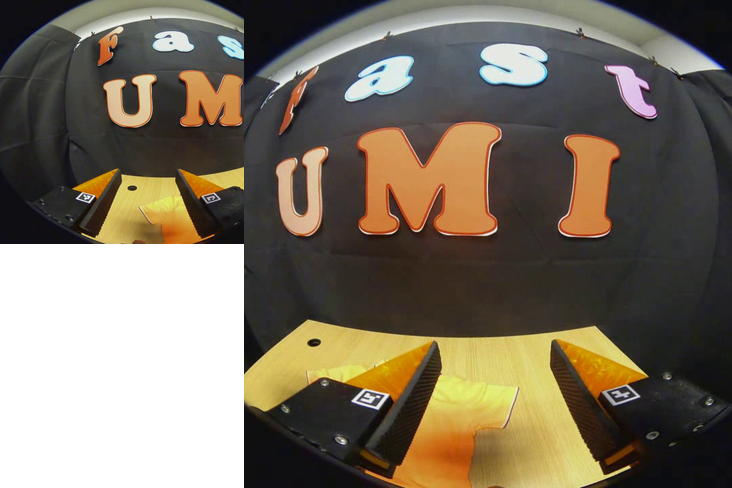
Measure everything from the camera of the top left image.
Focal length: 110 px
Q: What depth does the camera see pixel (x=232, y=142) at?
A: Approx. 0.320 meters.
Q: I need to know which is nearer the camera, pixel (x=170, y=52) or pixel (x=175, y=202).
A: Pixel (x=175, y=202).
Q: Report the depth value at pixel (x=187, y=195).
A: Approx. 0.070 meters.
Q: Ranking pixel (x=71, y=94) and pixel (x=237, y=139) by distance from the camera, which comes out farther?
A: Pixel (x=71, y=94).
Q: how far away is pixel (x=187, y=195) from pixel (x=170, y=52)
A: Approx. 0.645 meters.
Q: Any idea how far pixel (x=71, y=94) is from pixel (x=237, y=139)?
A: Approx. 1.056 meters.
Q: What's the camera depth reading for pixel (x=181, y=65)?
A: Approx. 0.407 meters.
